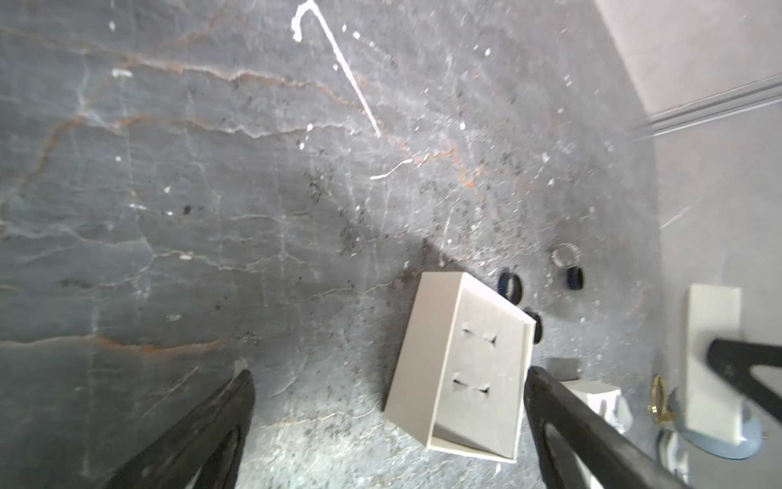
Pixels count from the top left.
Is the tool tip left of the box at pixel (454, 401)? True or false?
True
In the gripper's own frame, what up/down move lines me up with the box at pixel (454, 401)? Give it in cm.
Down: 4.3 centimetres
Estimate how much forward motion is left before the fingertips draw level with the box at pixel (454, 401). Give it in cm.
2.4 centimetres
